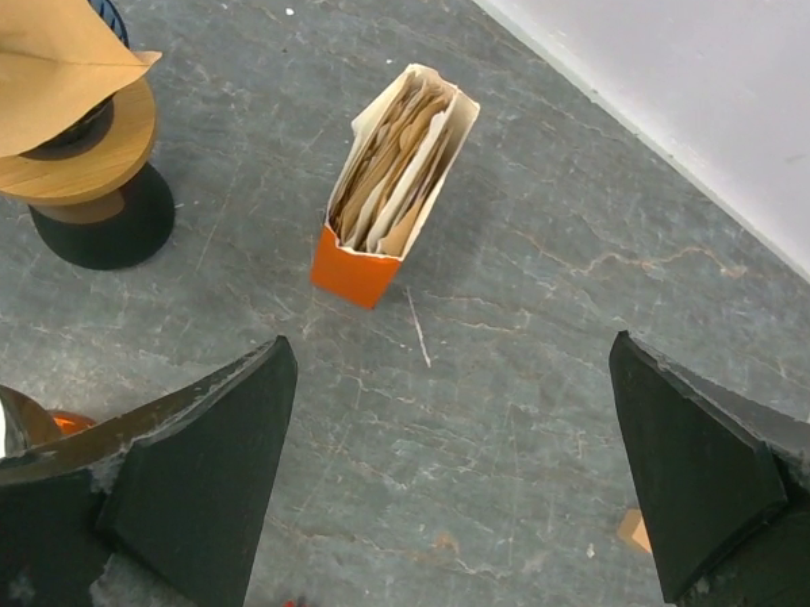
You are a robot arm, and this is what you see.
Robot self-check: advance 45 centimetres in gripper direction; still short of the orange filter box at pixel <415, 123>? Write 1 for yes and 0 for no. 0
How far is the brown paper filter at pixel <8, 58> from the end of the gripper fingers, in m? About 0.285 metres.
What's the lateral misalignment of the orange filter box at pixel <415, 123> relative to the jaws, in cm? Estimate: 2.7 centimetres to the left.
